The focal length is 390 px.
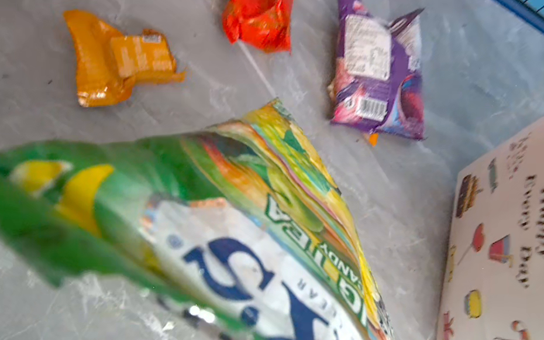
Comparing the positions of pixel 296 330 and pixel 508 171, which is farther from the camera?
pixel 508 171

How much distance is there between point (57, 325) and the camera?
292mm

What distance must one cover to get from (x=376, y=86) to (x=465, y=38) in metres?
0.262

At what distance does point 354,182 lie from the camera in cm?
42.0

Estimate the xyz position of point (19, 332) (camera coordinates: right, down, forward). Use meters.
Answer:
(-0.160, 0.101, 0.285)

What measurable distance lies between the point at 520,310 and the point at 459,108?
33.0cm

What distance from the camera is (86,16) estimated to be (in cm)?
34.2

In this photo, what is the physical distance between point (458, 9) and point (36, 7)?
0.527 meters

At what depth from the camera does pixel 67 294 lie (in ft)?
0.984

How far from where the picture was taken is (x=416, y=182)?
45.6 centimetres

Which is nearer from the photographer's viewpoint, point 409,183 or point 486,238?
point 486,238

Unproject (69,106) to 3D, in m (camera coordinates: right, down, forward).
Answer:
(-0.147, -0.042, 0.337)

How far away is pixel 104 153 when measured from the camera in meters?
0.088

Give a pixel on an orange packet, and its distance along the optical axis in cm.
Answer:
(114, 58), 34.2 cm

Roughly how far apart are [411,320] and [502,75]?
411 mm

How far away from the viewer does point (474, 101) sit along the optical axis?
1.772ft

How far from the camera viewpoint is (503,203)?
1.058 feet

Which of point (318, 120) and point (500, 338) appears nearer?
point (500, 338)
